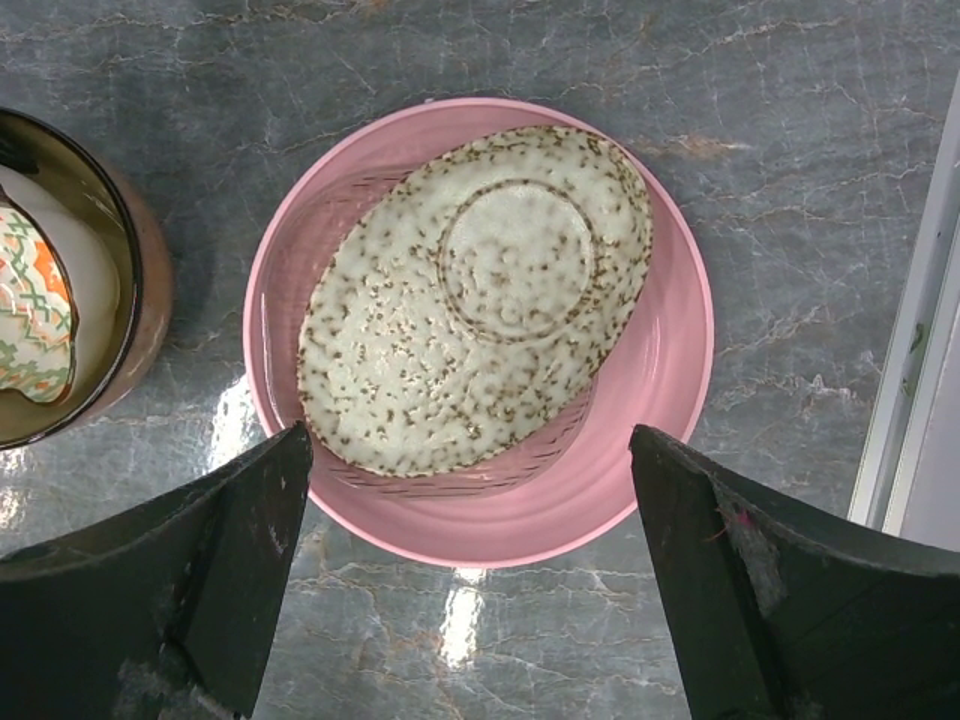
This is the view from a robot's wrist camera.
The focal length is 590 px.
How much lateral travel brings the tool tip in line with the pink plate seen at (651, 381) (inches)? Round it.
3 in right.
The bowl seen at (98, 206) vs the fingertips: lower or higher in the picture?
Higher.
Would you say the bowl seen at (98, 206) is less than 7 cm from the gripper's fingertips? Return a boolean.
False
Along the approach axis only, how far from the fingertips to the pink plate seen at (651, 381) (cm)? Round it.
Roughly 9 cm.
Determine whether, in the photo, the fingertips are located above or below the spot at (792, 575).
Above.
